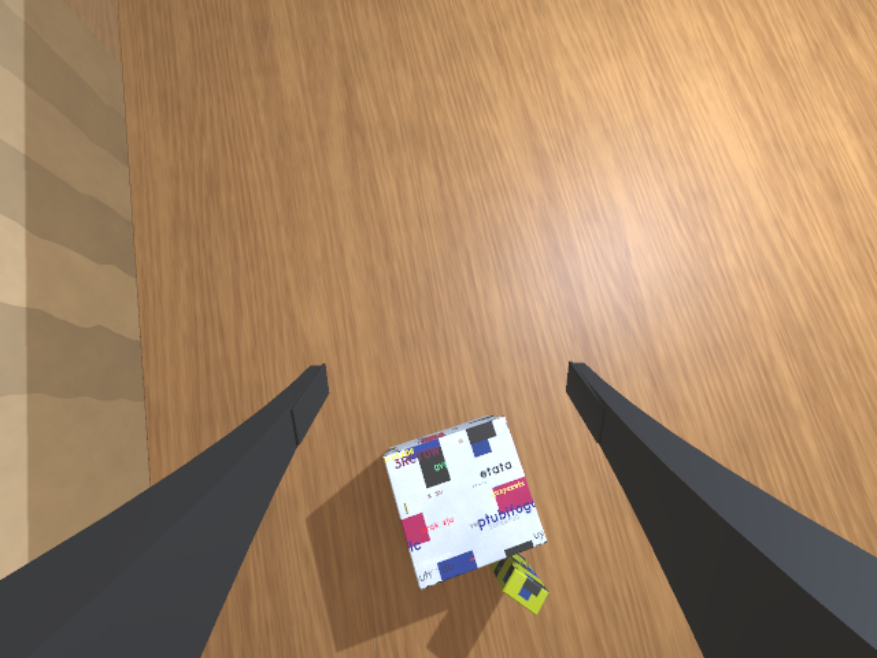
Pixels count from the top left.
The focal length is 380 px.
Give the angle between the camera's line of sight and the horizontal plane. Approximately 78 deg.
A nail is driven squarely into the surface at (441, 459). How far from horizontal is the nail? Approximately 90 deg.
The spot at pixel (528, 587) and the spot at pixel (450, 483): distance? Approximately 8.3 centimetres.
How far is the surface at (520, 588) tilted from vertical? Approximately 90 deg.
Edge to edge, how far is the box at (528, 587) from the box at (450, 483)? Approximately 1.0 centimetres.
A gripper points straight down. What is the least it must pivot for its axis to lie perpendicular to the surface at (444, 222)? Approximately 0 deg.
